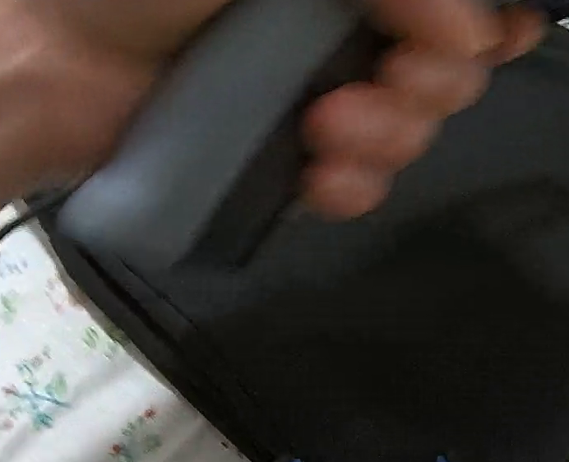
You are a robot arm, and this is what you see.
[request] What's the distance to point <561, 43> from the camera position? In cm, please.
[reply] 29.9 cm
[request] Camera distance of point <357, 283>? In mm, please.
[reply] 213 mm
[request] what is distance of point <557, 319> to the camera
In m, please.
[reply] 0.185 m
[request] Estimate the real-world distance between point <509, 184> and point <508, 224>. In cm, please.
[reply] 2.2 cm
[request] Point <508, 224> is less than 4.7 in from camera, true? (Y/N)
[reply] N
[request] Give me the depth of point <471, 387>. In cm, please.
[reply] 17.2 cm
